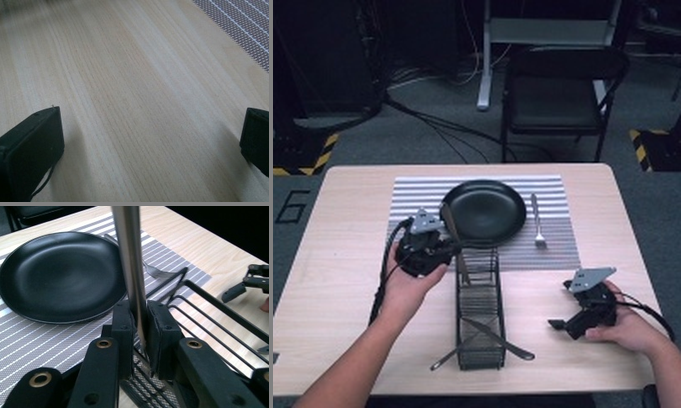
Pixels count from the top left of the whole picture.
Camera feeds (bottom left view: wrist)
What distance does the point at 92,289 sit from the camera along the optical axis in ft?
0.968

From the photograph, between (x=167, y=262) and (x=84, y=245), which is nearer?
(x=84, y=245)

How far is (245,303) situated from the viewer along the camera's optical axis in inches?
13.01

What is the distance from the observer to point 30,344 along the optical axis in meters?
0.235

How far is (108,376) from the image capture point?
5.5 centimetres

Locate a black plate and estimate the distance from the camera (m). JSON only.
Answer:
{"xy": [59, 272], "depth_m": 0.307}

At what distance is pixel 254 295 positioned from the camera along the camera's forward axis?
34.6 centimetres

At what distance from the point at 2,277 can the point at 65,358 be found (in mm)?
159

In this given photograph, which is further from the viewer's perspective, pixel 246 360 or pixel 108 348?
pixel 246 360

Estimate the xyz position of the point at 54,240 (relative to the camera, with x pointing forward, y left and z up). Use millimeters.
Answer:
(334, 151, 124)

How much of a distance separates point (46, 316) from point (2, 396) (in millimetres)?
104

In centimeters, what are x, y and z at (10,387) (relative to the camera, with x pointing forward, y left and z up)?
(20.3, 14.5, -9.4)

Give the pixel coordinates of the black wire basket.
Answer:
[214, 310]

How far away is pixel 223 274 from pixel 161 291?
0.467 feet

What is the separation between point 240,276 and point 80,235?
1.063 feet

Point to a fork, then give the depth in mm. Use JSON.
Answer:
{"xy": [155, 269], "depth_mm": 350}

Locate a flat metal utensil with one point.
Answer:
[130, 257]

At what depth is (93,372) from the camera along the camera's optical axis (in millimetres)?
56

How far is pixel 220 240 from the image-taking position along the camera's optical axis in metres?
0.442

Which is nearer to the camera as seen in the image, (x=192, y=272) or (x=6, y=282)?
(x=6, y=282)

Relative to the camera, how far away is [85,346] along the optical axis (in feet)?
0.803
